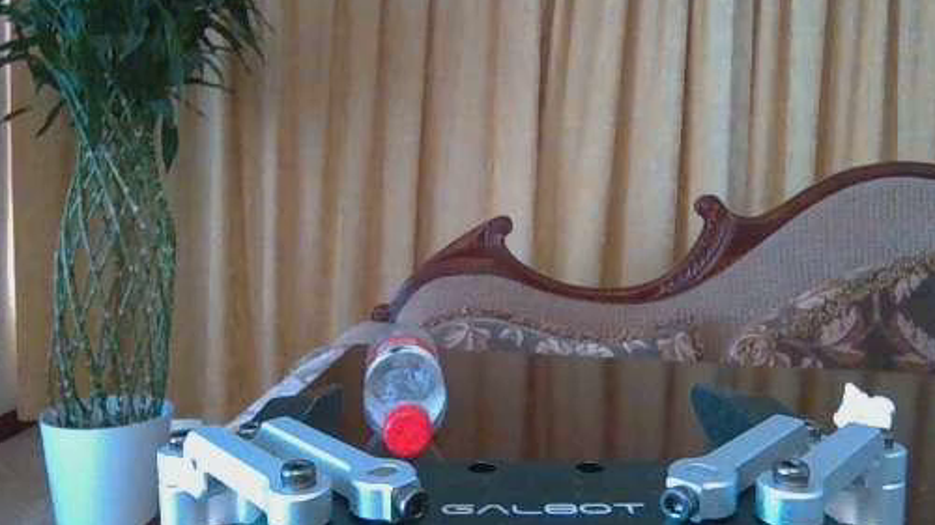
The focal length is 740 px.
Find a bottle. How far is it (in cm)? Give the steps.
Location: (401, 385)
Endpoints: (363, 393), (445, 393)
Size in pixels = 445 − 363 = 82 px
Physical size ≈ 6.2 cm
Distance = focal length × physical size / size in pixels = 740 × 6.2 / 82 = 56.0 cm
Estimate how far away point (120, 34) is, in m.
1.799
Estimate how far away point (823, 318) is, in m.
1.693
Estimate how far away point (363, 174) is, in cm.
255.1
